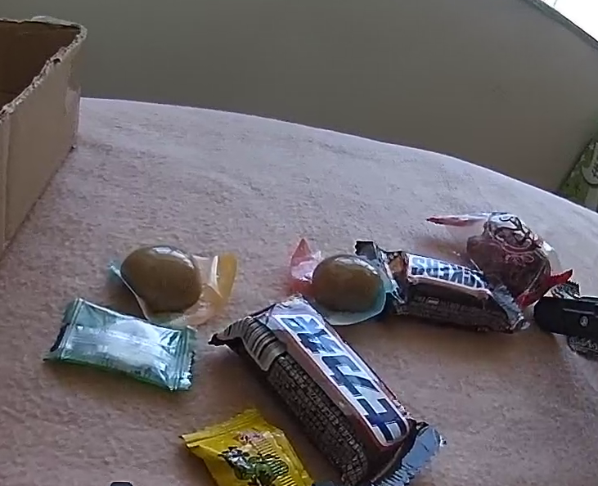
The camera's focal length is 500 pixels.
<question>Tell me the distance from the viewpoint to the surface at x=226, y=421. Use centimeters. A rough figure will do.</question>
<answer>14</answer>
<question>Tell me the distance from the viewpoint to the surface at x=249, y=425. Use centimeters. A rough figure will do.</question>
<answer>14</answer>
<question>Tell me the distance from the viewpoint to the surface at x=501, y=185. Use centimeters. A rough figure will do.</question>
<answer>38</answer>
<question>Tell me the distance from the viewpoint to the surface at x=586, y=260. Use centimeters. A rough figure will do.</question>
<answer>35</answer>
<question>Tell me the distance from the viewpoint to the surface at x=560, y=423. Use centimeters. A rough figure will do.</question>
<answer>20</answer>
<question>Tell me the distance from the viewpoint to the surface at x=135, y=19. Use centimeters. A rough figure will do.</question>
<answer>62</answer>
